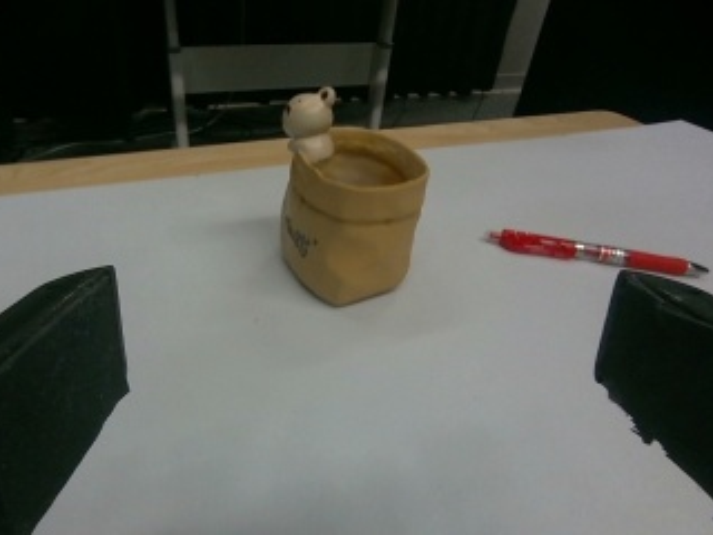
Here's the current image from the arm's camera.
> Does the tan bear-headed cup seen at (355,195) have a width smaller than 20 cm?
(1) Yes
(2) No
1
> If the robot picked up the tan bear-headed cup seen at (355,195), which horizontal direction would it need to carry it to reach the pen seen at (522,241)?
(1) left
(2) right
2
